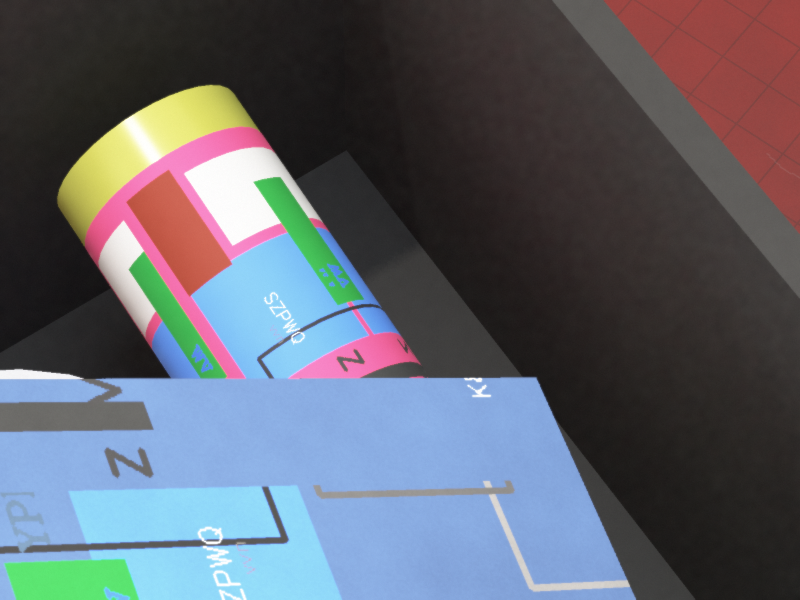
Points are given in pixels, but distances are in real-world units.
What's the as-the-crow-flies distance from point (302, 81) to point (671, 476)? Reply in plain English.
Somewhere around 17.2 centimeters.

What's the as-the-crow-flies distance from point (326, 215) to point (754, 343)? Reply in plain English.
Somewhere around 24.7 centimeters.

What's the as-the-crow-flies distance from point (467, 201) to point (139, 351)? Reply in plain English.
Somewhere around 12.2 centimeters.

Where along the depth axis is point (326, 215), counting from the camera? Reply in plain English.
Approximately 104.9 centimeters.

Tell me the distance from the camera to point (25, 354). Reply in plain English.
Close to 102.6 centimeters.

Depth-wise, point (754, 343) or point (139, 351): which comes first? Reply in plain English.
Point (754, 343) is nearer.

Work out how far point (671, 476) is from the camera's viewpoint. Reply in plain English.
That's 94.7 centimeters.

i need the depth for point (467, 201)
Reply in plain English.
I'd say 97.8 centimeters.

